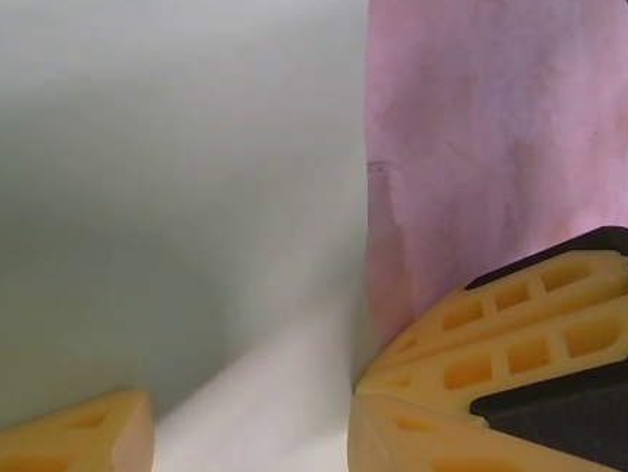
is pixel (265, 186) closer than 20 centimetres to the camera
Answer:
yes
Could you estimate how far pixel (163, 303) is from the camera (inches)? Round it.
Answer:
approximately 4 inches
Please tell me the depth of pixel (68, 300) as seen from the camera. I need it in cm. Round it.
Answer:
approximately 8 centimetres
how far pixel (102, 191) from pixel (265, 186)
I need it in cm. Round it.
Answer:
approximately 3 centimetres
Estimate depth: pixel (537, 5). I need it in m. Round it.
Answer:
approximately 0.18 metres
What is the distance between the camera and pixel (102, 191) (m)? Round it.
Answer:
approximately 0.09 metres
